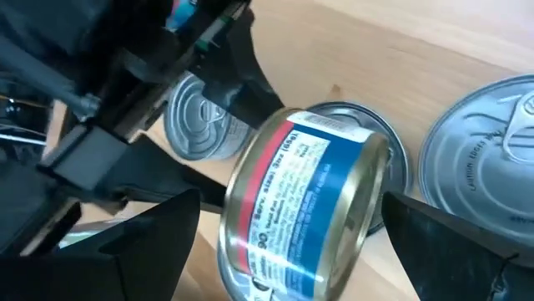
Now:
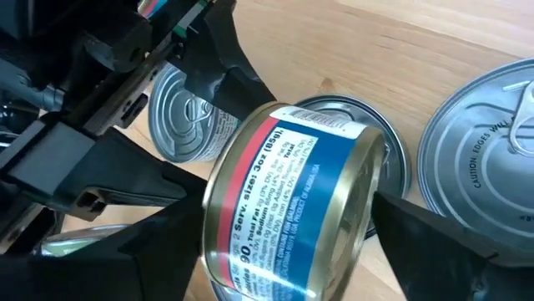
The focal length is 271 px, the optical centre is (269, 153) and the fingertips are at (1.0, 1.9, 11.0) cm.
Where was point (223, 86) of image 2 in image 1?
[239, 96]
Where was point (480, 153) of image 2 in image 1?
[476, 159]
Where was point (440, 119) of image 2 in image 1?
[440, 127]
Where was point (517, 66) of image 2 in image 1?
[512, 81]
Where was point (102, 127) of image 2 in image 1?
[129, 130]
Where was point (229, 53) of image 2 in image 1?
[246, 67]
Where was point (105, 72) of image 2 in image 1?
[136, 82]
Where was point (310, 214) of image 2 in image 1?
[322, 207]
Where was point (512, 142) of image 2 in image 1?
[505, 150]
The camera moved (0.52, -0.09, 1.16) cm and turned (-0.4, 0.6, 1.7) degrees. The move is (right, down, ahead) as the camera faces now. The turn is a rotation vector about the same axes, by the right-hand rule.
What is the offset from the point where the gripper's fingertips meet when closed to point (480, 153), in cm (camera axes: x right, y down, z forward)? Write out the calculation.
In image 1: (476, 159)
Lens distortion: small
Without the rotation = (476, 159) rotated by (0.4, -0.6, -1.7) degrees = (472, 151)
Parallax in x = 472 - 480 = -8 px, too small to triangulate
Estimated depth ≈ 11.0 cm
Right of the camera = (x - centre x) × depth / focal length = (480 - 269) × 11.0 / 271 = 8.6 cm
Down from the camera = (y - centre y) × depth / focal length = (153 - 153) × 11.0 / 271 = 0.0 cm
Offset = (right, down, depth) - fingertips = (8.6, 0.0, 11.0) - (1.0, 1.9, 11.0) = (7.6, -1.9, 0.0) cm
If I closed now, would that point be between the fingertips? no
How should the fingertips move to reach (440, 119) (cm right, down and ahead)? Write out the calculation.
In image 1: (440, 127)
Lens distortion: small
Without the rotation = (440, 127) rotated by (0.4, -0.6, -1.7) degrees = (435, 120)
Parallax in x = 435 - 440 = -5 px, too small to triangulate
Estimated depth ≈ 11.7 cm
Right of the camera = (x - centre x) × depth / focal length = (440 - 269) × 11.7 / 271 = 7.4 cm
Down from the camera = (y - centre y) × depth / focal length = (119 - 153) × 11.7 / 271 = -1.5 cm
Offset = (right, down, depth) - fingertips = (7.4, -1.5, 11.7) - (1.0, 1.9, 11.0) = (6.4, -3.4, 0.7) cm
If I closed now, would that point be between the fingertips? no
